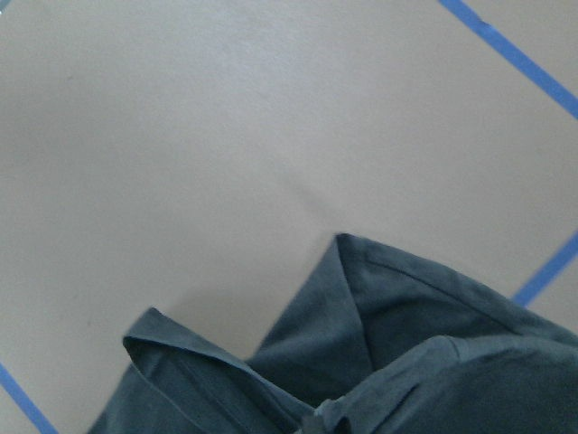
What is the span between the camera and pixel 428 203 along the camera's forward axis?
26.4 centimetres

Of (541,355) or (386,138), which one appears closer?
(541,355)

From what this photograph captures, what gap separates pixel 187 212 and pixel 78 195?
0.268ft

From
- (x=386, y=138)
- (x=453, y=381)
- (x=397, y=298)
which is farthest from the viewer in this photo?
(x=386, y=138)

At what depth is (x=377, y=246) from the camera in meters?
0.257

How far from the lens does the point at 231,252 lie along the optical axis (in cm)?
27.6

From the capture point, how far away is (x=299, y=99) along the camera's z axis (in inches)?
11.03

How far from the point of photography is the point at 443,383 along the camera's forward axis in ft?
0.743

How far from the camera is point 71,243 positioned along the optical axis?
0.958 feet

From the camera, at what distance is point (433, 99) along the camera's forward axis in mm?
268

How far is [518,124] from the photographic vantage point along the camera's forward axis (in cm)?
26.0

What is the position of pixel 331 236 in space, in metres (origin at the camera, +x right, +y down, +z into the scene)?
(0.027, 0.013, 0.269)

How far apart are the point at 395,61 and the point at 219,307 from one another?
198 millimetres

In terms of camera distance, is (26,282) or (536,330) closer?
(536,330)

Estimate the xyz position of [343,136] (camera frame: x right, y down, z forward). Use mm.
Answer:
(35, -52, 274)

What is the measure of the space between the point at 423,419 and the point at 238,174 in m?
0.183

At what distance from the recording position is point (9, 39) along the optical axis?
312 millimetres

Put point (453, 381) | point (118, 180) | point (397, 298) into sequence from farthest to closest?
point (118, 180)
point (397, 298)
point (453, 381)

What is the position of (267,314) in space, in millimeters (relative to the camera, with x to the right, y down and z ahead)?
(-14, 63, 268)

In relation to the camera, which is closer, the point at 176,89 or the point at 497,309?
the point at 497,309

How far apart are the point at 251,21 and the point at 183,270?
177mm

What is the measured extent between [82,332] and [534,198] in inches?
12.12

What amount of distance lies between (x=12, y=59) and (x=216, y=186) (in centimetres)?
18.8
